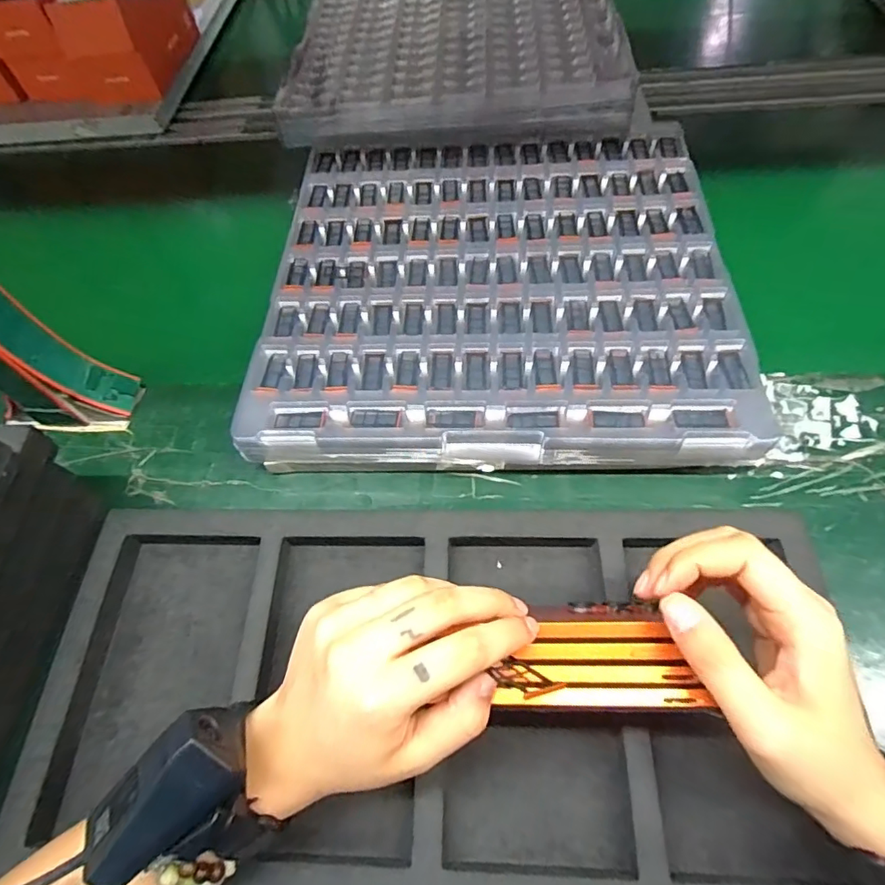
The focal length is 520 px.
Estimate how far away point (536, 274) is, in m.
0.46
